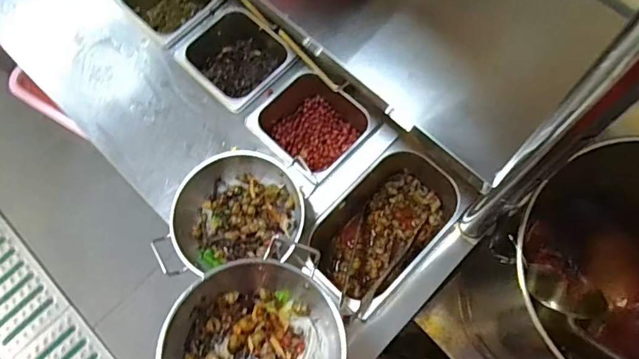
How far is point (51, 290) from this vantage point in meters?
1.546

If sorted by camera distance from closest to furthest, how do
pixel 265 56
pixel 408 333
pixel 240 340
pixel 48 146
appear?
pixel 240 340 < pixel 265 56 < pixel 408 333 < pixel 48 146

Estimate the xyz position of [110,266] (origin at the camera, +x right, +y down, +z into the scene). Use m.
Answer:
(-0.646, 0.270, 1.514)

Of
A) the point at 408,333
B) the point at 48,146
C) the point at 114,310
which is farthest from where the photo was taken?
the point at 48,146

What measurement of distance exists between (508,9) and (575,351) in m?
0.590

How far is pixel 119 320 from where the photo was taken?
1470 mm

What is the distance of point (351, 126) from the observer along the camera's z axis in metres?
0.863

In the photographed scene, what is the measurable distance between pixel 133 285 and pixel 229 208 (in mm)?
923

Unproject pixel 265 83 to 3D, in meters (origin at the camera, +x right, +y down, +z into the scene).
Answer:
(-0.092, -0.165, 0.828)

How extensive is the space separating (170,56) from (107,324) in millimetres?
981

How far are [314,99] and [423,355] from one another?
0.823 m

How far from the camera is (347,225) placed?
2.638 ft

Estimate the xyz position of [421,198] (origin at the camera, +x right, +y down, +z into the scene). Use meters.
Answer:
(0.171, 0.032, 0.805)

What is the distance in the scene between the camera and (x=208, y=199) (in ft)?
2.411

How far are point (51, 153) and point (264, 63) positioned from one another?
114.7cm

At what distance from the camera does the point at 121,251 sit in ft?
4.961

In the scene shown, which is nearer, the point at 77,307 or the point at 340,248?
the point at 340,248

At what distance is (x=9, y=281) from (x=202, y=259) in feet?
3.980

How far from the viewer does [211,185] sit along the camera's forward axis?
0.736m

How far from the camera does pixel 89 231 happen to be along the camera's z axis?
5.055 feet

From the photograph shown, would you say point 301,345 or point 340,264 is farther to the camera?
point 340,264

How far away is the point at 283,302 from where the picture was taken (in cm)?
56.8
